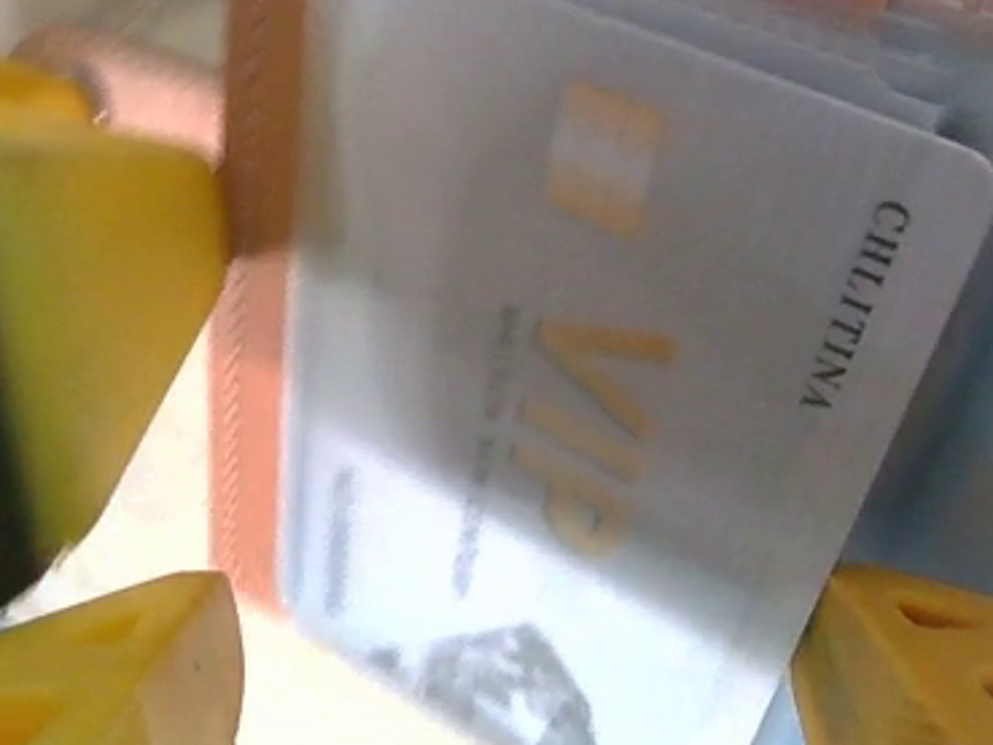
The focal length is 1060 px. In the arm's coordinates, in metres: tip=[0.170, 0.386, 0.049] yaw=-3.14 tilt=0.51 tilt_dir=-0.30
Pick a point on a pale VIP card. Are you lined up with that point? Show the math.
Pale VIP card: at (625, 286)
Going straight down, the gripper lands at: (571, 554)
Gap right in the image: about 0.005 m
Gap up in the image: about 0.029 m
Image right, in the arm's axes = (cos(yaw), sin(yaw)) = (cos(-3.14), sin(-3.14)) = (-1.000, -0.002)
Image up, in the arm's axes = (-sin(yaw), cos(yaw)) = (0.002, -1.000)
Move = gap right * image right + gap up * image up = 0.005 * (-1.000, -0.002) + 0.029 * (0.002, -1.000) = (-0.005, -0.029) m
Goal = tip + move = (0.170, 0.386) + (-0.005, -0.029) = (0.165, 0.357) m
Distance to move = sqrt((-0.005)^2 + (-0.029)^2) = 0.029 m
Lined up (within 0.02 m)? 0.029 >= 0.02, so no
